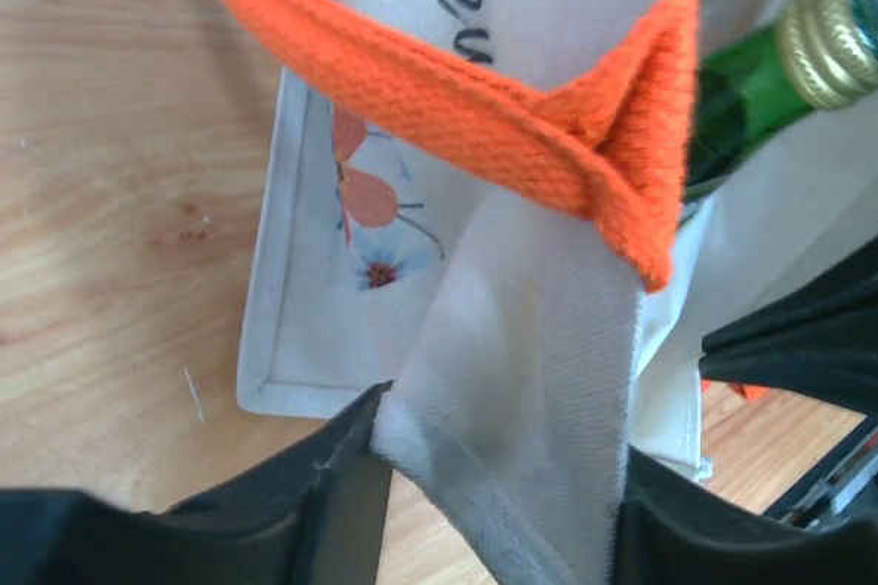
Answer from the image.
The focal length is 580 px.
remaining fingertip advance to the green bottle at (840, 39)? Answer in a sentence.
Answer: Projected onto the approach axis, the distance from the fingertips to the green bottle at (840, 39) comes to 0.043 m.
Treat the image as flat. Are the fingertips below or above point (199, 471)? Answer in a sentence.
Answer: The fingertips appear above point (199, 471) in the image.
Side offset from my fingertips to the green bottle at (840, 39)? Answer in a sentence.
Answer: Taken left-right from the claw, the green bottle at (840, 39) is located 0.074 m right.
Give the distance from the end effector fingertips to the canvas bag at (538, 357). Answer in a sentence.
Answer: From the end effector fingertips to the canvas bag at (538, 357) it is 0.056 m.
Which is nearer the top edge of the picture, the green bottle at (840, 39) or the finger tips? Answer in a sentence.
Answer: The green bottle at (840, 39) is closer to the top edge than the finger tips.
